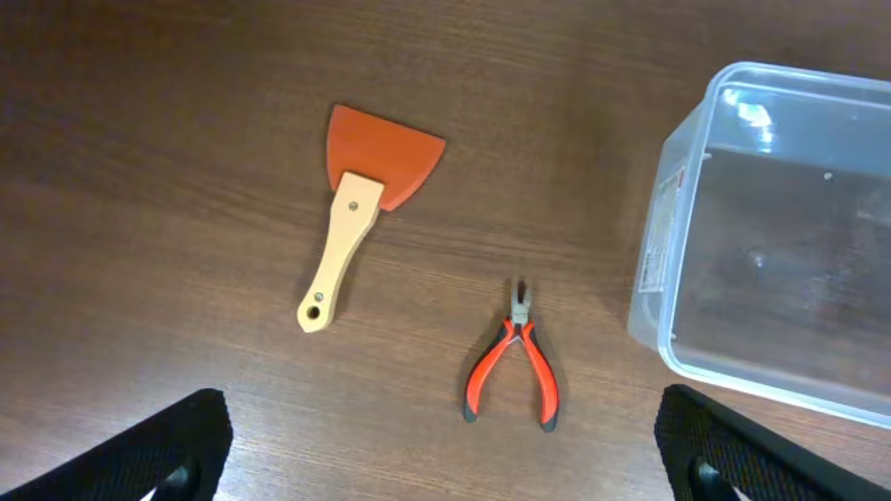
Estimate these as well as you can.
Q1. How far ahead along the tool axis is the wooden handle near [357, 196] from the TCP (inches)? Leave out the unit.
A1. 10.6

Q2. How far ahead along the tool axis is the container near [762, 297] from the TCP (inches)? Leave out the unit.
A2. 8.7

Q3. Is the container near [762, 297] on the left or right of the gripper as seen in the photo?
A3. right

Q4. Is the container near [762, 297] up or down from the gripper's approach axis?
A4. down

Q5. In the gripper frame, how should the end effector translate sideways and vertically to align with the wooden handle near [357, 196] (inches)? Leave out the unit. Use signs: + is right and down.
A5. [-2.8, 1.8]

